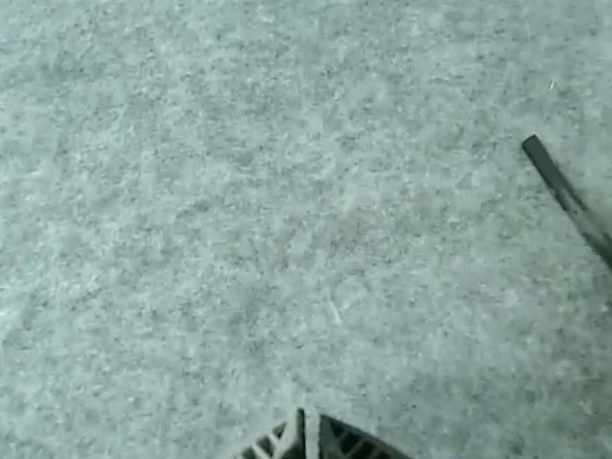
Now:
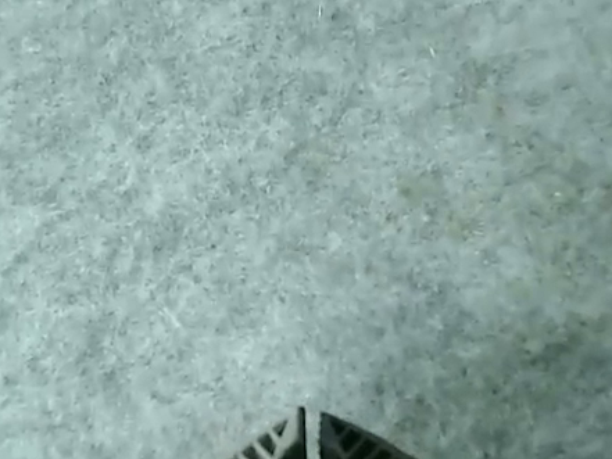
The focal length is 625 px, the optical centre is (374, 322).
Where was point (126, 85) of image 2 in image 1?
[348, 84]
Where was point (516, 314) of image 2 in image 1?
out of view
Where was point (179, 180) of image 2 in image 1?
[375, 189]
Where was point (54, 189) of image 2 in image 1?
[252, 154]
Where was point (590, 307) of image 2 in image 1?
out of view
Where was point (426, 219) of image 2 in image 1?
[605, 308]
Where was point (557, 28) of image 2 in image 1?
out of view
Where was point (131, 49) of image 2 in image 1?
[361, 52]
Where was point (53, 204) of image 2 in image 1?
[246, 168]
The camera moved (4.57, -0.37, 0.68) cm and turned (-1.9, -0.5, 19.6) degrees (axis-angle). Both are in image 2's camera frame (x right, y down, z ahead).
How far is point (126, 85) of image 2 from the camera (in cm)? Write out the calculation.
Same point in image 1: (348, 84)
Lens distortion: small
With the camera's turn undone = (348, 84) rotated by (1.9, 0.5, -19.6) degrees = (270, 83)
Disparity in x = 270 - 126 = 144 px
Pixels from centre = 270 - 374 = -104 px
Depth = (focal length * move right - pixels from centre * move ahead) / disparity = (625 * 4.57 - (-104) * 0.68) / 144 = (2856.25 - (-70.72)) / 144 = 2926.97 / 144 = 20.3 cm
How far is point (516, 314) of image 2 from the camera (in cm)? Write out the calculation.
Same point in image 1: out of view, so can't triangulate
Depth by eye: about 15.4 cm
